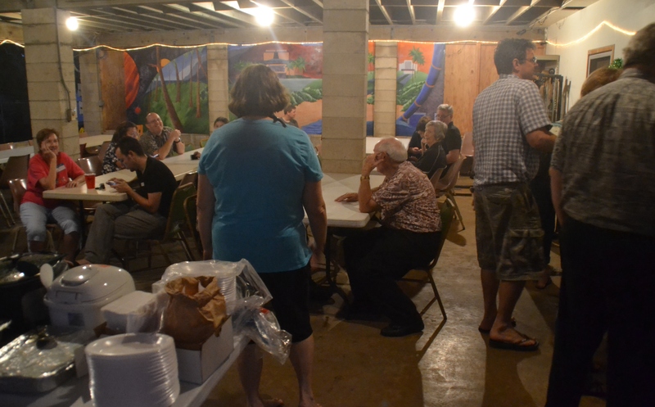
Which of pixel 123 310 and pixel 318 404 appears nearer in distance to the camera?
pixel 123 310

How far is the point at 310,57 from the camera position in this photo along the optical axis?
1098cm

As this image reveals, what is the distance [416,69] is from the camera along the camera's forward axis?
35.0 ft

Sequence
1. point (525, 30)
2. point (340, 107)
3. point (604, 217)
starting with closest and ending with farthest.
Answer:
1. point (604, 217)
2. point (340, 107)
3. point (525, 30)

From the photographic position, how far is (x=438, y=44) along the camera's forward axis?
10516 millimetres

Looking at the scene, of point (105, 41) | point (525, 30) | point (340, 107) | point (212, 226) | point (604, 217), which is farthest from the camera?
point (105, 41)

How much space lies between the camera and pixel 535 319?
351cm

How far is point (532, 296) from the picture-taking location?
3924 millimetres

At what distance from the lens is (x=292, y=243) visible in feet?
6.56

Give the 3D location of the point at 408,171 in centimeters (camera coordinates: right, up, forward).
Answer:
(50, 20, 324)

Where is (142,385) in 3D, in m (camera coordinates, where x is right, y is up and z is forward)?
(-0.40, -0.39, 1.12)

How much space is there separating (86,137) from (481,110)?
861 centimetres

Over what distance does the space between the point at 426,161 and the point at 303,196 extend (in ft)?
11.2

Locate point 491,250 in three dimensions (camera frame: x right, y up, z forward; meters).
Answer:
(0.95, -0.28, 3.01)

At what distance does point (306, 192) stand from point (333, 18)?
3513mm

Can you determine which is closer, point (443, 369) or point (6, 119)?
point (443, 369)

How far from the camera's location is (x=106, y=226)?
3.91 m

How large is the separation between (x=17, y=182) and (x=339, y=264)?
9.72ft

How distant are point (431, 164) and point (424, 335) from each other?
233 cm

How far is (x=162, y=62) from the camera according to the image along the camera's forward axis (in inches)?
476

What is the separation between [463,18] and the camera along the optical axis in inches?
376

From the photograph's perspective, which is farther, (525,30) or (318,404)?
(525,30)

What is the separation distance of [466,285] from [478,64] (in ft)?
24.0
